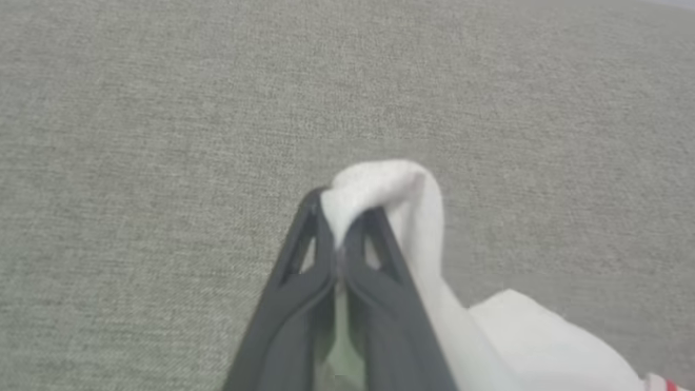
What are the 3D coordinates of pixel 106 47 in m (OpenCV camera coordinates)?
(-0.104, -0.064, 0.224)

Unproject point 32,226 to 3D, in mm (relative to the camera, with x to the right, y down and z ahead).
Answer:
(-97, 9, 162)

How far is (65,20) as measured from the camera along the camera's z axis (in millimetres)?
234

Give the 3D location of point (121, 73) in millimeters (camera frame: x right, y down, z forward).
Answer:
(-93, -51, 214)

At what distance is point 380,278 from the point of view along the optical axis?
80mm

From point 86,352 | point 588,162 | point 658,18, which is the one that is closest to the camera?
point 86,352

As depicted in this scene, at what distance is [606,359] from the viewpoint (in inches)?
5.89

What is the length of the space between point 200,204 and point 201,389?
61 mm

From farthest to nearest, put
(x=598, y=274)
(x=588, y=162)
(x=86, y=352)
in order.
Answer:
(x=588, y=162) → (x=598, y=274) → (x=86, y=352)

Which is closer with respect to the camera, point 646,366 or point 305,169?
point 646,366

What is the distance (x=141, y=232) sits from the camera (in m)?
0.166

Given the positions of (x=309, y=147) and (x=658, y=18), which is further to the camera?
(x=658, y=18)

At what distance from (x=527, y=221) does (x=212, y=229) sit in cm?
11.2

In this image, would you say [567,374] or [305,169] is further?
[305,169]

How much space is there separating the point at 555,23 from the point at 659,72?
0.065 m

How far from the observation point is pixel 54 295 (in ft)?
0.489

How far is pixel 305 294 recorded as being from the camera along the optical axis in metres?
0.076

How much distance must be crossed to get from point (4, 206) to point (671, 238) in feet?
0.769

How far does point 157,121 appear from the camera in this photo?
198 millimetres

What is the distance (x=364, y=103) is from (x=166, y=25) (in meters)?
0.103

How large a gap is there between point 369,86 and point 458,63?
5.5 cm

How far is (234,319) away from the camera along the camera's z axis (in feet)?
0.500

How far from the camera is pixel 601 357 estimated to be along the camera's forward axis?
0.150m
